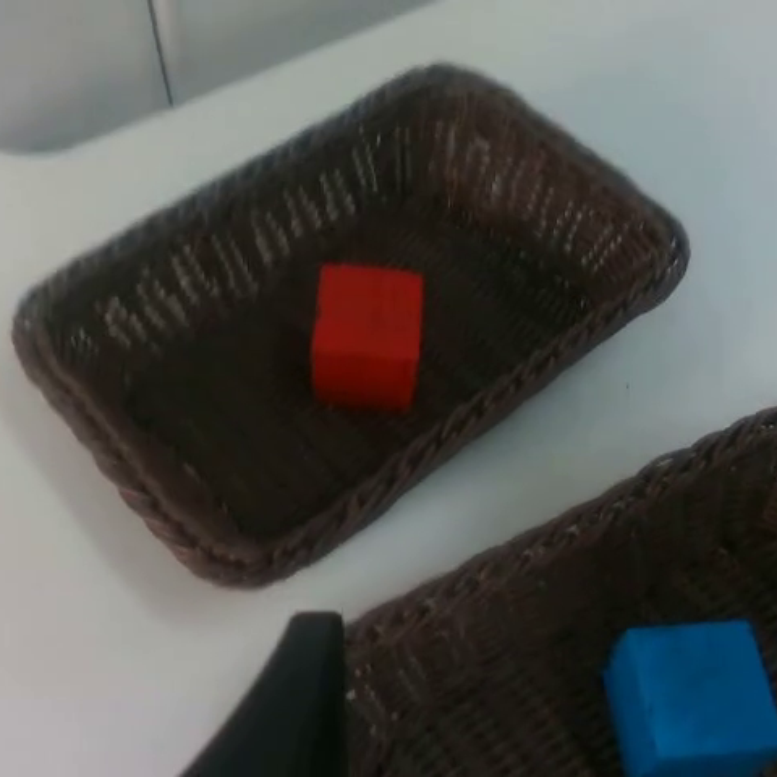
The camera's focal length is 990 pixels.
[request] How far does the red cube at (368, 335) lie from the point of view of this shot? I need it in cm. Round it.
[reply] In camera coordinates, the red cube at (368, 335) has a depth of 46 centimetres.
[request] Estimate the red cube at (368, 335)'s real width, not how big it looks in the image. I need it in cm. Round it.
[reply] The width across the red cube at (368, 335) works out to 5 centimetres.
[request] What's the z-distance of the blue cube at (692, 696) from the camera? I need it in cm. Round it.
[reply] Looking through the camera, the blue cube at (692, 696) is about 37 centimetres away.
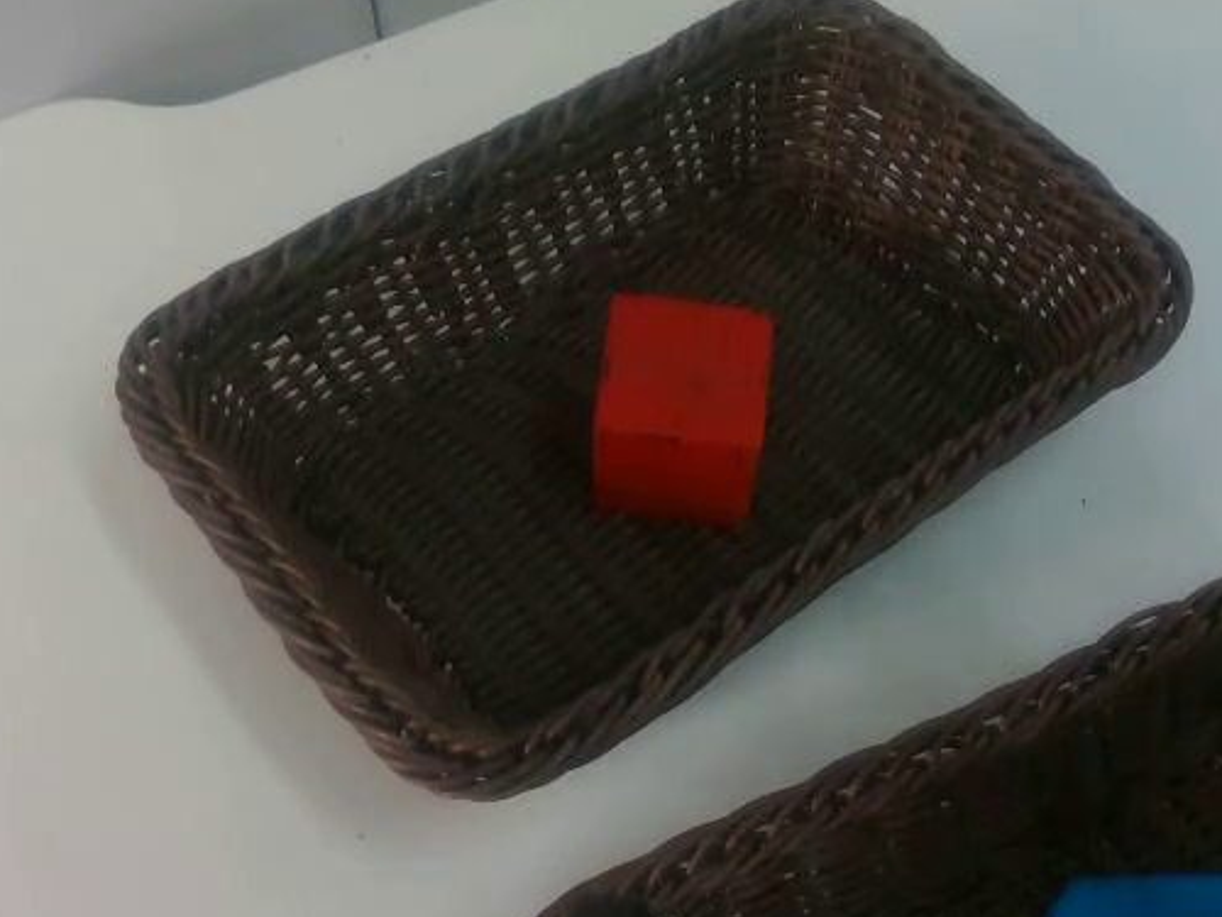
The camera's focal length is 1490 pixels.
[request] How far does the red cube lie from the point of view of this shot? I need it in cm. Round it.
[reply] In camera coordinates, the red cube has a depth of 43 centimetres.
